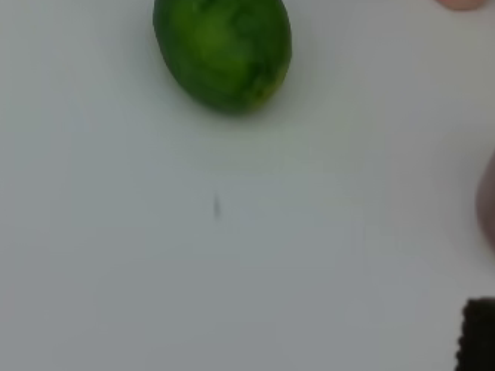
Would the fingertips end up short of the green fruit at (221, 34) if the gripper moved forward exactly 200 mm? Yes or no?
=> yes
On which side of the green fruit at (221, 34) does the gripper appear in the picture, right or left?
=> left
